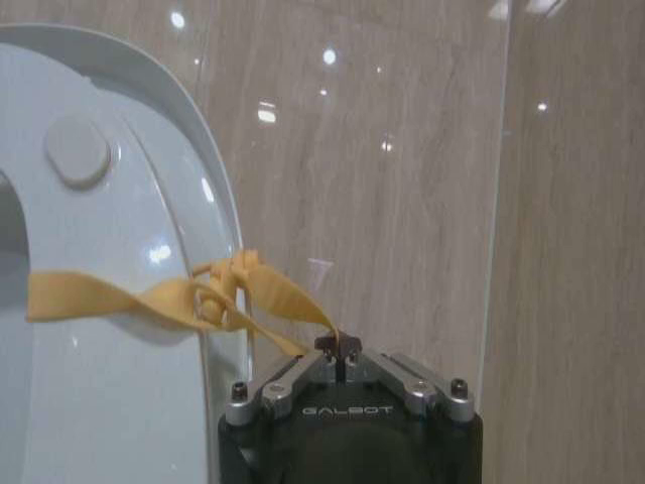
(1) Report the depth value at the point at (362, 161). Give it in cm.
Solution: 50
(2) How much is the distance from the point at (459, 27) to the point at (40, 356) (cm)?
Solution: 62
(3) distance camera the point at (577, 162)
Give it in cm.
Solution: 38
